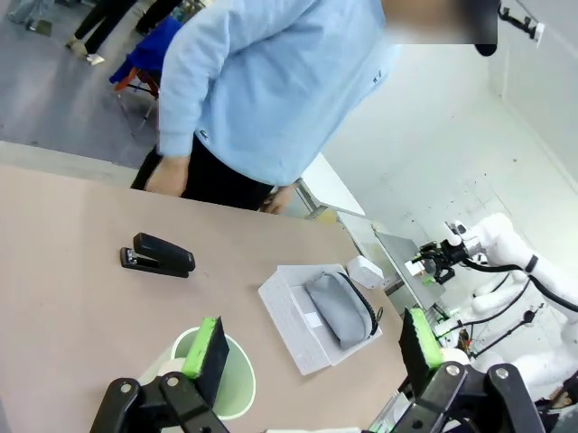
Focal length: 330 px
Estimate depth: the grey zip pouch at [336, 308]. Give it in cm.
about 74.0 centimeters

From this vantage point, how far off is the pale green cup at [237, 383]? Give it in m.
about 0.288 meters

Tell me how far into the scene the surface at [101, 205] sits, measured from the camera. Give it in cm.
about 47.6 centimeters

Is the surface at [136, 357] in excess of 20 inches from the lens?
no

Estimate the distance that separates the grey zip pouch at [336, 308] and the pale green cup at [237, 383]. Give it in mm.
about 481 millimeters

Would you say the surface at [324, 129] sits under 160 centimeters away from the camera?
yes

